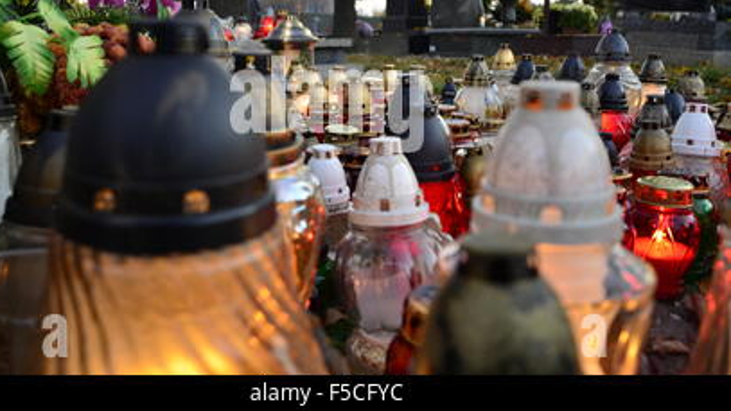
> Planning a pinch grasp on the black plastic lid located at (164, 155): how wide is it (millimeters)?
About 103 mm.
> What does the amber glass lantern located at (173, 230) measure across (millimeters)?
About 119 mm.
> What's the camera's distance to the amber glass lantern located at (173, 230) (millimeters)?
About 545 mm.
